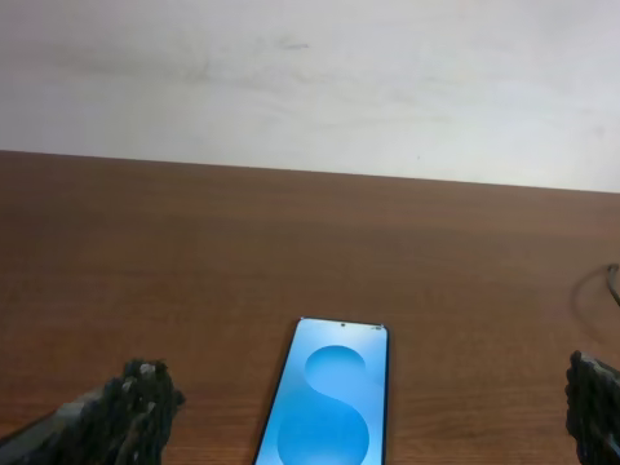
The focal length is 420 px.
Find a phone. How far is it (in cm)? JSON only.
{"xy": [328, 411], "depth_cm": 27.8}
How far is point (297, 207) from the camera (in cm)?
51.4
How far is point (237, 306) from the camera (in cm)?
35.4
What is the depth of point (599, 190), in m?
0.670
